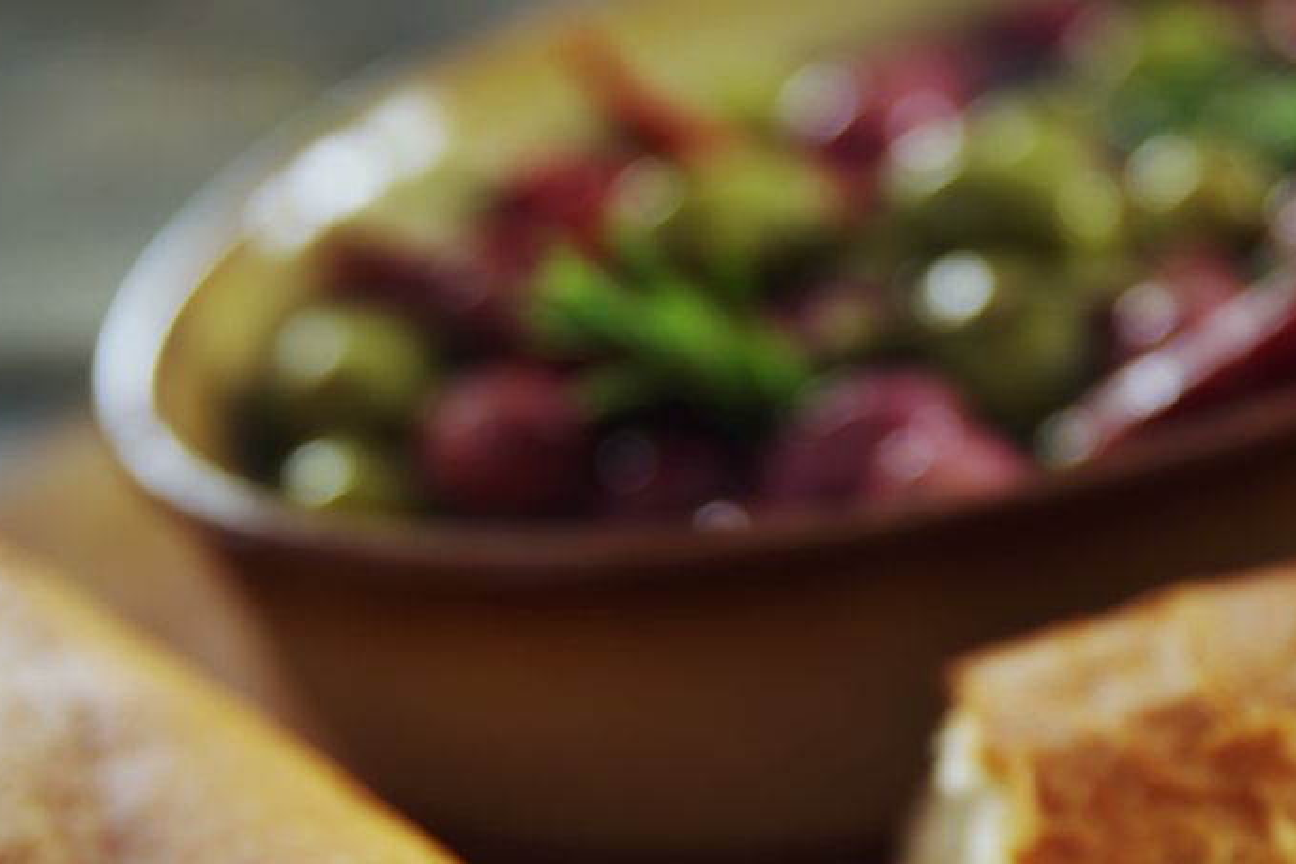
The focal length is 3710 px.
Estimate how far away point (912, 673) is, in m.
0.318
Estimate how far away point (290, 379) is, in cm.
36.6
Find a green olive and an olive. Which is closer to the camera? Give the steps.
Green olive: pixel (1008, 182), depth ≈ 36.5 cm
Olive: pixel (883, 446), depth ≈ 32.8 cm
Depths: 32.8 < 36.5
Answer: olive
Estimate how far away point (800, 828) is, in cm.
32.8
